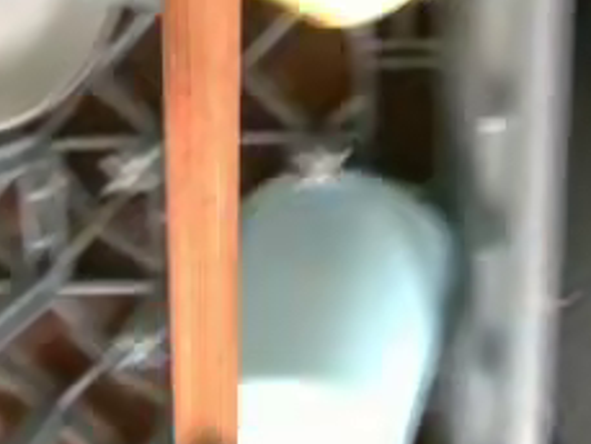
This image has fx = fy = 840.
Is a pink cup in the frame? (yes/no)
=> No
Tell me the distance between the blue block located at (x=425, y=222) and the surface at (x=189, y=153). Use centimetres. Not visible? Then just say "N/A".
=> N/A
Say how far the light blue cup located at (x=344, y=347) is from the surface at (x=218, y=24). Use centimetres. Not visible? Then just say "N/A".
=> Roughly 14.9 cm
